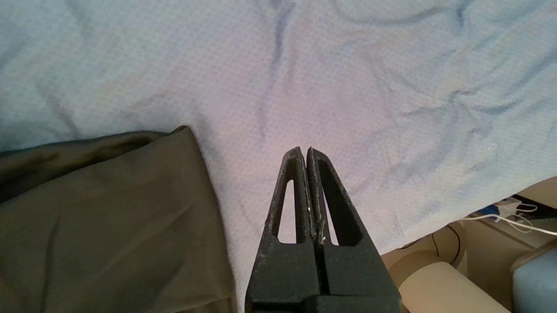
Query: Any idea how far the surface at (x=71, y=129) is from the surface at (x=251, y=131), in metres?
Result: 0.194 metres
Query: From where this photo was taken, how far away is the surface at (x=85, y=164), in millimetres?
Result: 296 millimetres
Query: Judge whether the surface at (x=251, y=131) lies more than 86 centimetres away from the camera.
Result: no
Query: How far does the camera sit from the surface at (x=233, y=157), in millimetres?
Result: 348 millimetres
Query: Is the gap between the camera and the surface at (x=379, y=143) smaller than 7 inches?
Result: no
